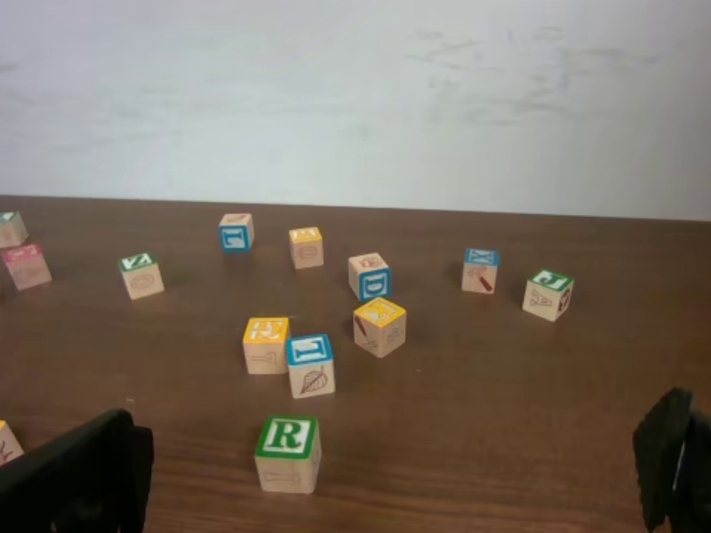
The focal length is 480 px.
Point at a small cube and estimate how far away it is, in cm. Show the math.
Position in the image: (549, 287)
Endpoints: (542, 316), (553, 273)
Apparent size = sqrt((553 - 542)^2 + (316 - 273)^2) = 44 px
Physical size: about 3.9 cm
Distance from the camera = focal length * physical size / apparent size = 480 * 3.9 / 44 = 42.5 cm
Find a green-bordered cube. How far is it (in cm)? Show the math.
Position in the image: (137, 266)
Endpoints: (135, 256), (148, 294)
Apparent size = sqrt((148 - 135)^2 + (294 - 256)^2) = 40 px
Physical size: about 3.7 cm
Distance from the camera = focal length * physical size / apparent size = 480 * 3.7 / 40 = 44.4 cm
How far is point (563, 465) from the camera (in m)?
0.29
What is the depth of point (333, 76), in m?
0.56
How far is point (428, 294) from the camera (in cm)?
45.0
